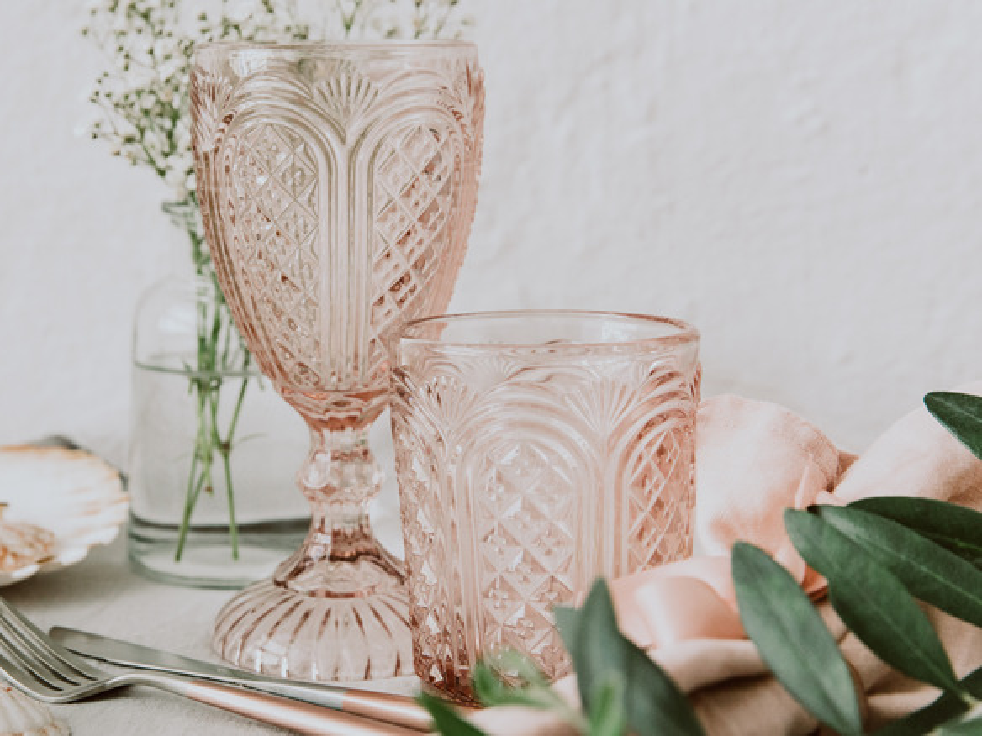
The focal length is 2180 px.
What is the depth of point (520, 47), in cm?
84.9
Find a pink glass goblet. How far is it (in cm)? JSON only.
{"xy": [328, 299], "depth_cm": 58.7}
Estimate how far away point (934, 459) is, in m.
0.53
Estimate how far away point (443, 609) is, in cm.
53.1
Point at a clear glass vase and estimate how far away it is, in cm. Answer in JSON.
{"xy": [207, 446], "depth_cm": 69.3}
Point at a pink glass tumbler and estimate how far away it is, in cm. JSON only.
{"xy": [535, 473], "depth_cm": 51.7}
